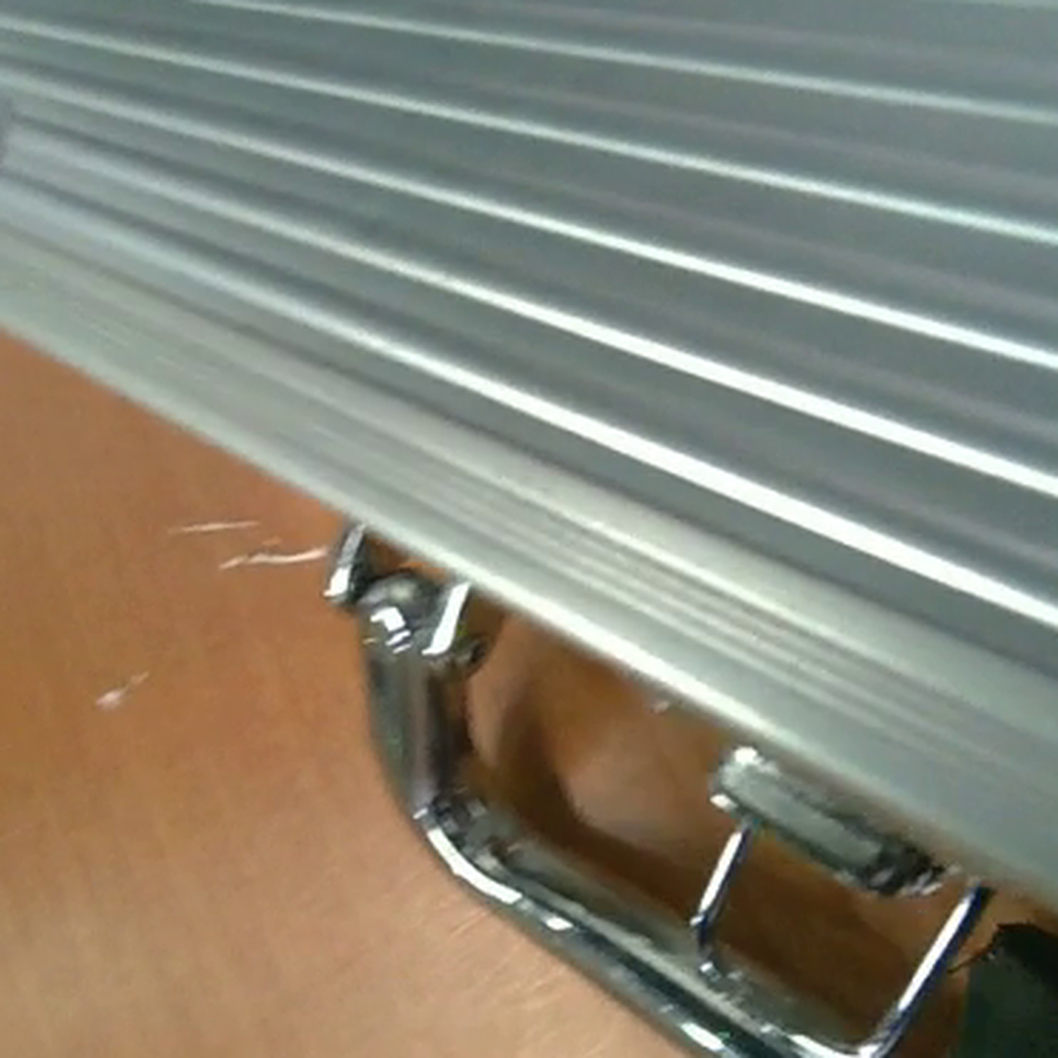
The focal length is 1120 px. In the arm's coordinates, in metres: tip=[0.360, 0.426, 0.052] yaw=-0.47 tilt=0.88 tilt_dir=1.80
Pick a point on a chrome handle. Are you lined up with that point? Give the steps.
Chrome handle: at (648, 959)
Spot straight below the gripper: (582, 952)
Offset right in the picture ~ 0.007 m
Offset up in the picture ~ -0.001 m
Picture right, in the arm's axes = (cos(yaw), sin(yaw)) = (cos(-0.47), sin(-0.47)) = (0.892, -0.453)
Picture up, in the arm's axes = (-sin(yaw), cos(yaw)) = (0.453, 0.892)
Move = offset right * picture right + offset up * picture up = 0.007 * (0.892, -0.453) + (-0.001) * (0.453, 0.892) = (0.006, -0.004) m
Goal = tip + move = (0.360, 0.426) + (0.006, -0.004) = (0.366, 0.422) m
Length of the move = sqrt(0.006**2 + (-0.004)**2) = 0.007 m
Lined up (within 0.02 m)? 0.007 < 0.02, so yes
